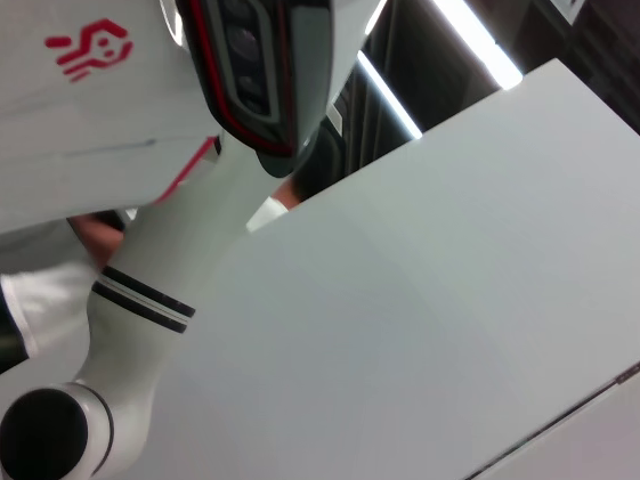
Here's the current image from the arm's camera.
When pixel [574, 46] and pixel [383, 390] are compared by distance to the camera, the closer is pixel [383, 390].
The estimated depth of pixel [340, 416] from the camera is 762 millimetres.
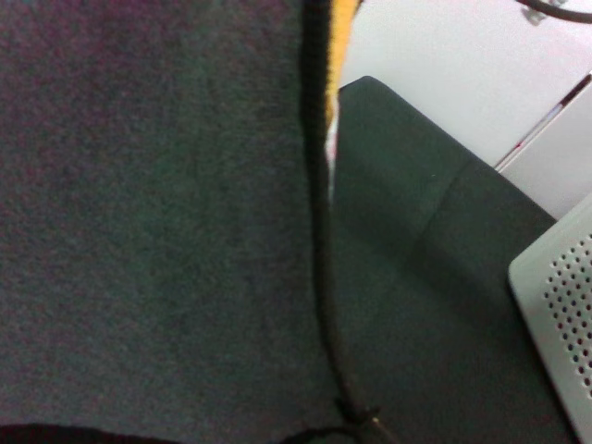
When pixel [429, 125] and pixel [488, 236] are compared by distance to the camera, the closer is pixel [488, 236].
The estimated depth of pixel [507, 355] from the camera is 459 millimetres.
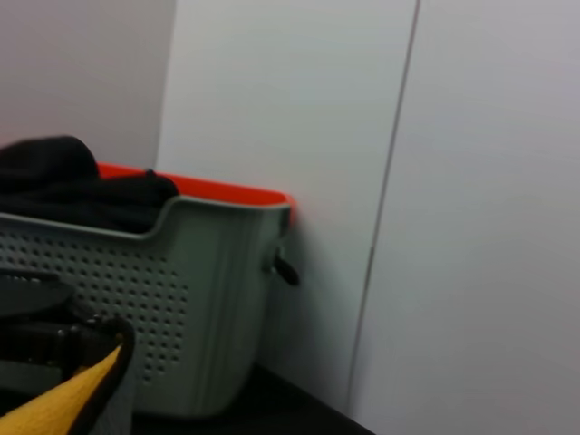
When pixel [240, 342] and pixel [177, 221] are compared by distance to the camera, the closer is pixel [177, 221].
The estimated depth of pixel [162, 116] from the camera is 823 millimetres.
